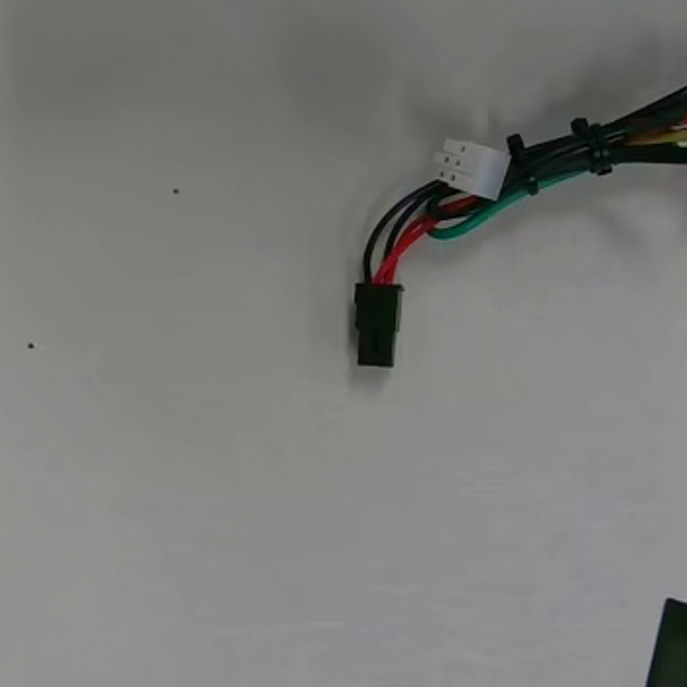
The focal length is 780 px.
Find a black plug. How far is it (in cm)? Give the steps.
Position in the image: (374, 312)
Edges: (373, 364), (379, 283)
Apparent size = sqrt((379 - 373)**2 + (364 - 283)**2) = 81 px
Actual size ~ 2.5 cm
Depth = focal length * actual size / apparent size = 780 * 2.5 / 81 = 24.1 cm
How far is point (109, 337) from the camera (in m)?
0.250
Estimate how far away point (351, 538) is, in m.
0.239
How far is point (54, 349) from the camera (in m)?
0.249
